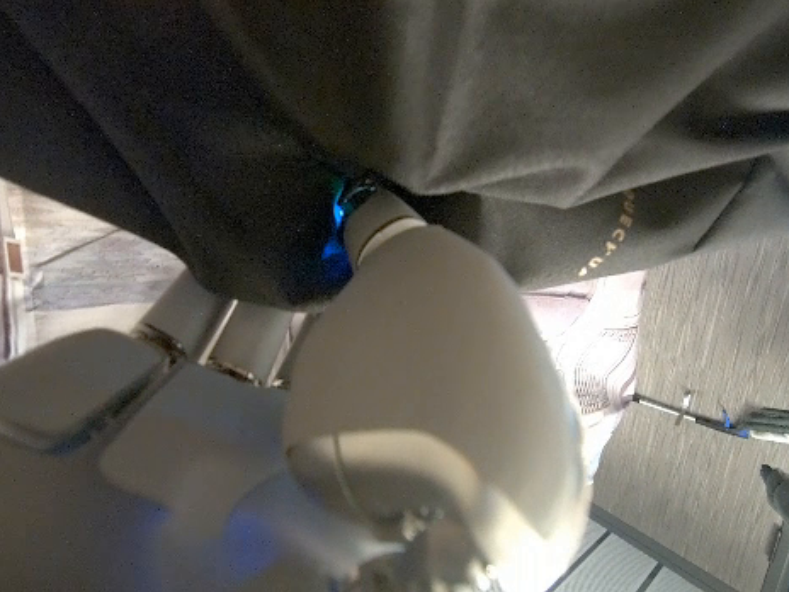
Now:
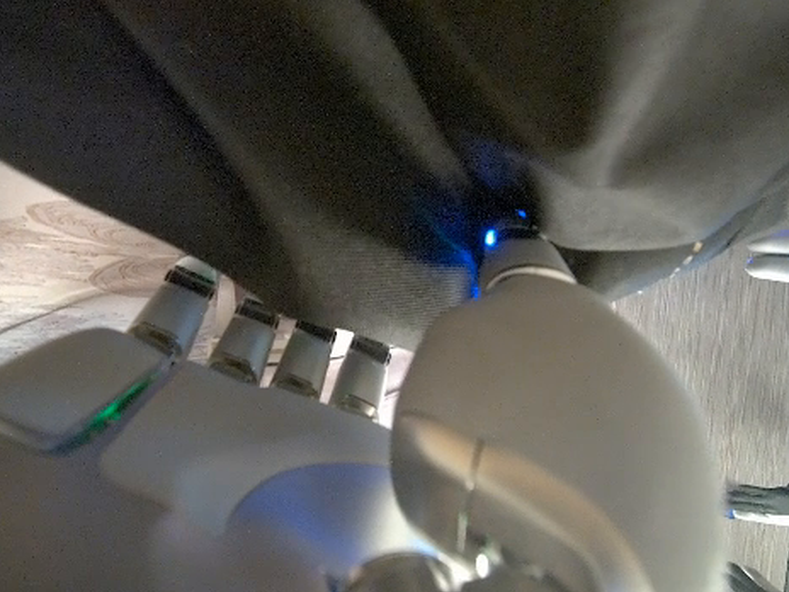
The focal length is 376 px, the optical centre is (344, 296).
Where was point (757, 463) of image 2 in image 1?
[781, 387]
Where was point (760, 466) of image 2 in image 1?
[784, 390]
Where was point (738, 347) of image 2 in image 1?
[779, 271]
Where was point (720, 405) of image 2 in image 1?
[750, 330]
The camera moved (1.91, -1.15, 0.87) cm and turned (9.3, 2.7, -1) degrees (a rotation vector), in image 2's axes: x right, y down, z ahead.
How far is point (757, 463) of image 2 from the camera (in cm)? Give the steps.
Match in image 1: (781, 387)
Lens distortion: small, but non-square pixels can throw off triangulation
Depth by eye ≈ 151.9 cm
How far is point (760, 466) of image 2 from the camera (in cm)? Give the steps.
Match in image 1: (784, 390)
Lens distortion: small, but non-square pixels can throw off triangulation
Depth by eye ≈ 151.2 cm
